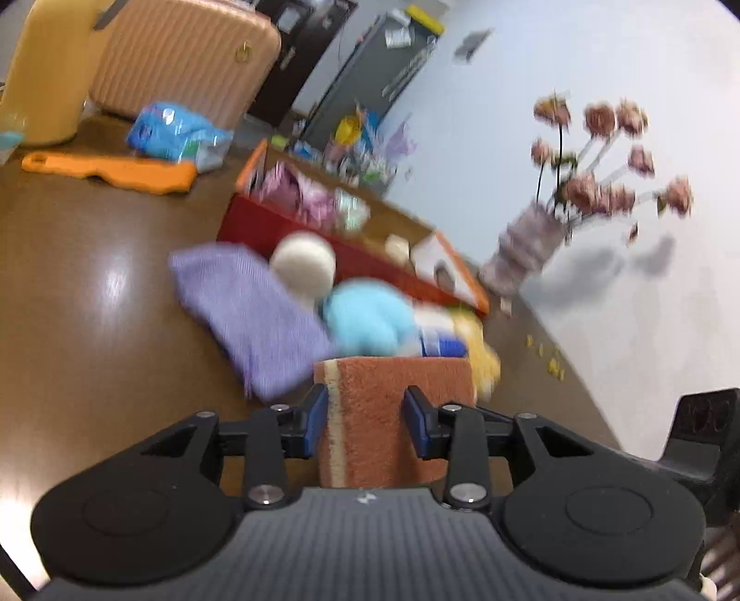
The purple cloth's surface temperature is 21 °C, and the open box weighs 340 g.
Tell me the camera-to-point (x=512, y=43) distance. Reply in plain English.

The distance from the camera to point (x=512, y=43) is 140.0 cm.

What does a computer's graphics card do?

It processes and produces the images that are shown on the screen.

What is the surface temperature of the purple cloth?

21 °C

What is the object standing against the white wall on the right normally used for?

Holding flowers

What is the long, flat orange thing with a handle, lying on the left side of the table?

An orange spatula or similar utensil

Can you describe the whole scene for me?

A black two-fingered gripper is reaching over a brown table, with a reddish-brown block-like object between its fingers. Behind it are a purple cloth, some colourful soft-looking items and an open box with things inside. Dried pink flowers stand against a white wall on the right, and a ribbed peach-coloured case and a yellow container are at the back left.

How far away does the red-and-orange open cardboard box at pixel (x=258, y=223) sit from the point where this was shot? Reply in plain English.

From where the picture was taken, the red-and-orange open cardboard box at pixel (x=258, y=223) is about 29.8 cm away.

